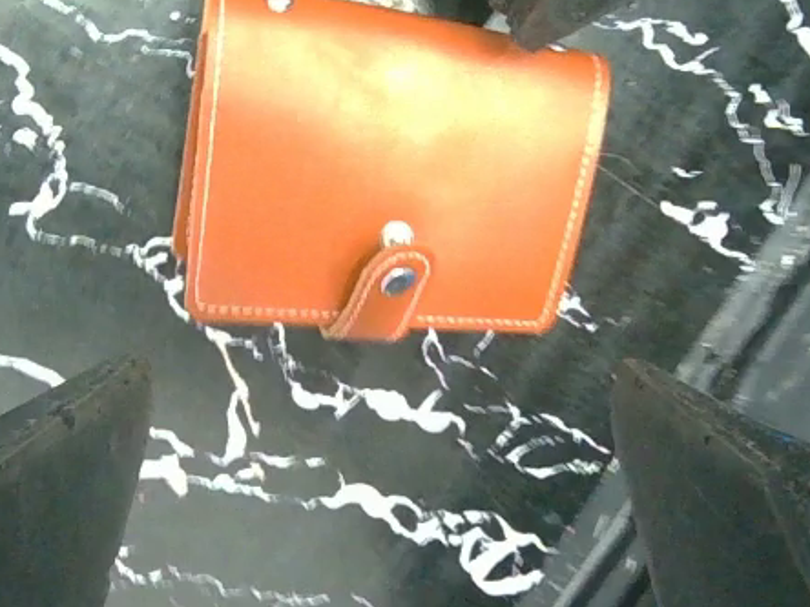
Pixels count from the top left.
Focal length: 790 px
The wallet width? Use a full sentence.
Width-wise, the wallet comes in at 10.6 cm.

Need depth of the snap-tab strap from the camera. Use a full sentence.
The snap-tab strap appears at a camera distance of 20.7 cm.

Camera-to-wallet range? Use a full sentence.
The wallet is at a depth of 19.4 cm.

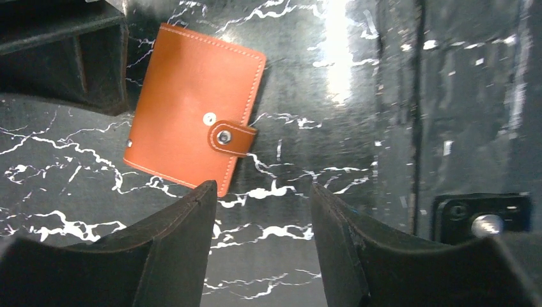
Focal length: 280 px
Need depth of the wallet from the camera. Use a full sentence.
The wallet appears at a camera distance of 19.5 cm.

